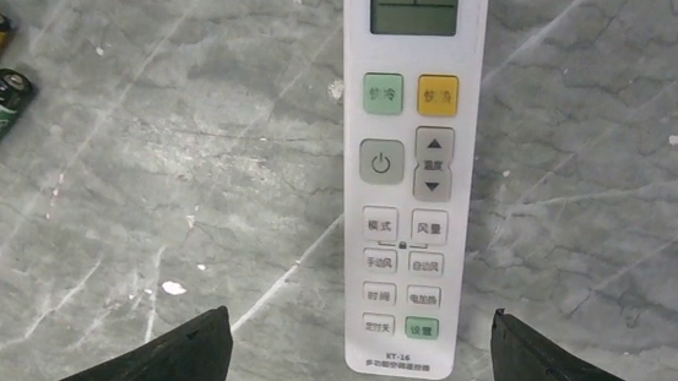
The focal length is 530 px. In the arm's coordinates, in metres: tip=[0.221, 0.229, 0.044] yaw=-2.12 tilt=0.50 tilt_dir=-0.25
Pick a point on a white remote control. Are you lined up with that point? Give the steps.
White remote control: pixel (413, 4)
Where the gripper would land: (367, 299)
Gap right in the picture ≈ 0.012 m
Gap up in the picture ≈ 0.082 m
Picture right, in the arm's axes = (cos(yaw), sin(yaw)) = (cos(-2.12), sin(-2.12)) = (-0.522, -0.853)
Picture up, in the arm's axes = (-sin(yaw), cos(yaw)) = (0.853, -0.522)
Move = gap right × picture right + gap up × picture up = 0.012 × (-0.522, -0.853) + 0.082 × (0.853, -0.522) = (0.064, -0.053) m
Goal = tip + move = (0.221, 0.229) + (0.064, -0.053) = (0.285, 0.176) m
Distance to move = √(0.064² + (-0.053)²) = 0.083 m
Lined up (within 0.02 m)? 0.083 ≥ 0.02, so no
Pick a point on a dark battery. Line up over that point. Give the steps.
Dark battery: pixel (6, 96)
Where the gripper would land: (367, 299)
Gap right in the picture ≈ -0.115 m
Gap up in the picture ≈ 0.057 m
Picture right, in the arm's axes = (cos(yaw), sin(yaw)) = (cos(-2.12), sin(-2.12)) = (-0.522, -0.853)
Picture up, in the arm's axes = (-sin(yaw), cos(yaw)) = (0.853, -0.522)
Move = gap right × picture right + gap up × picture up = -0.115 × (-0.522, -0.853) + 0.057 × (0.853, -0.522) = (0.109, 0.068) m
Goal = tip + move = (0.221, 0.229) + (0.109, 0.068) = (0.330, 0.297) m
Distance to move = √(0.109² + 0.068²) = 0.128 m
Lined up to begin with (within 0.02 m)? 0.128 ≥ 0.02, so no
